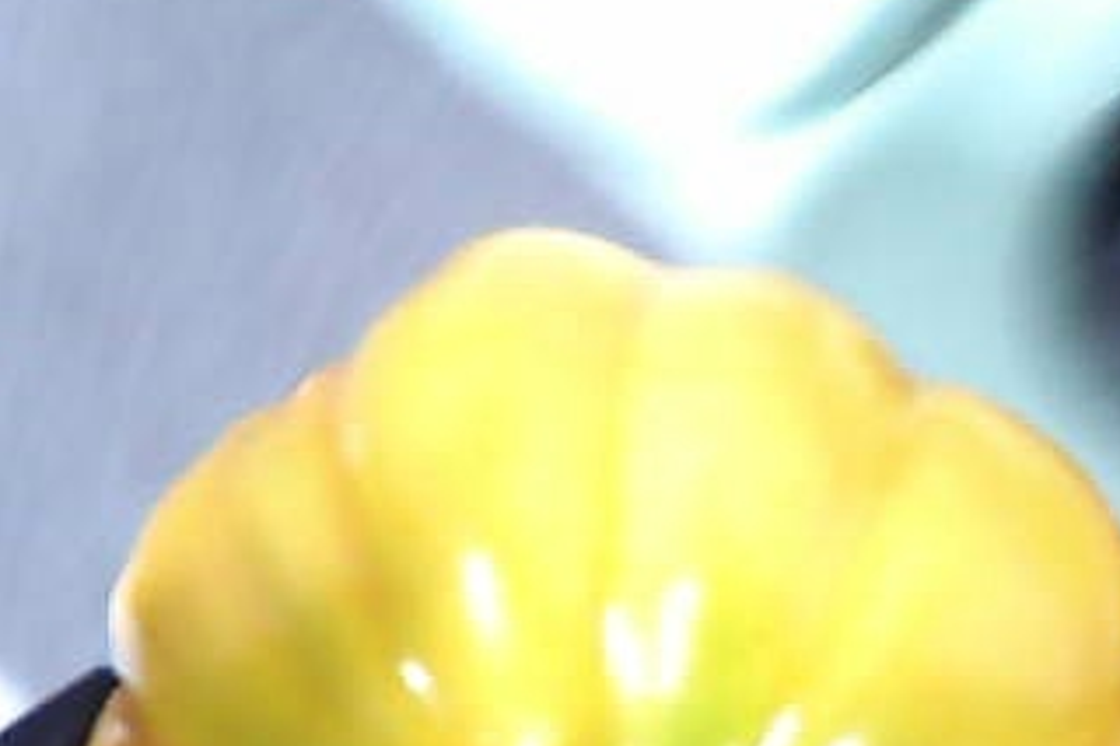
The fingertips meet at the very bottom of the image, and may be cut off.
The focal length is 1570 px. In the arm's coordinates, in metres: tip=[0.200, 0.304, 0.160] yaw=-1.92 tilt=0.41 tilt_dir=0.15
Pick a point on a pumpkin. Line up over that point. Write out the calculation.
Pumpkin: pixel (642, 730)
Spot straight below the gripper: (646, 714)
Gap right in the picture ~ 0.005 m
Gap up in the picture ~ 0.007 m
Picture right, in the arm's axes = (cos(yaw), sin(yaw)) = (cos(-1.92), sin(-1.92)) = (-0.342, -0.940)
Picture up, in the arm's axes = (-sin(yaw), cos(yaw)) = (0.940, -0.342)
Move = gap right * picture right + gap up * picture up = 0.005 * (-0.342, -0.940) + 0.007 * (0.940, -0.342) = (0.005, -0.007) m
New position = tip + move = (0.200, 0.304) + (0.005, -0.007) = (0.205, 0.297) m
Length of the move = sqrt(0.005**2 + (-0.007)**2) = 0.009 m
Lined up before moving (within 0.02 m)? 0.009 < 0.02, so yes
